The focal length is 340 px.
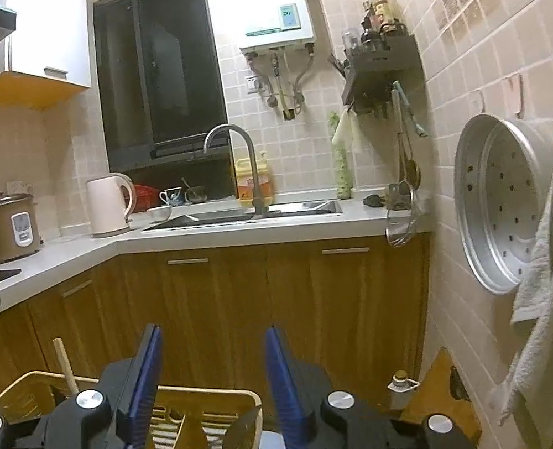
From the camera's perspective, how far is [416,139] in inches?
34.73

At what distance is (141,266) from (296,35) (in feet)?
3.770

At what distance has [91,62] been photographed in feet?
4.912

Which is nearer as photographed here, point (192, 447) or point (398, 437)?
point (398, 437)

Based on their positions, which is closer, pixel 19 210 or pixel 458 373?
pixel 458 373

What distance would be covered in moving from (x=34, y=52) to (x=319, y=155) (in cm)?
130.9

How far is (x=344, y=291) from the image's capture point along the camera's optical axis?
1041 mm

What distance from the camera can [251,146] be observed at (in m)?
1.404

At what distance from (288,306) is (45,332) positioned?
741 millimetres

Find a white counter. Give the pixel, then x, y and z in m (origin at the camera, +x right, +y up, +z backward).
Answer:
[84,254], at (-0.583, -0.084, -0.922)

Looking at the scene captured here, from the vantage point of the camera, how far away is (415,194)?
871 millimetres

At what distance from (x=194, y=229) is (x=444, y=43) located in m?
0.926

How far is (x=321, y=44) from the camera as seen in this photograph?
1422 millimetres

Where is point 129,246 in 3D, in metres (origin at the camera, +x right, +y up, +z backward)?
(-0.506, -0.071, -1.095)

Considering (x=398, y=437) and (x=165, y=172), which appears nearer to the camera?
(x=398, y=437)

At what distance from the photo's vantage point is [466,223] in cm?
55.7

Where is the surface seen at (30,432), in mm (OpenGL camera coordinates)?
(-56, -49, -53)

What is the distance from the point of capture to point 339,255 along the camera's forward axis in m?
1.022
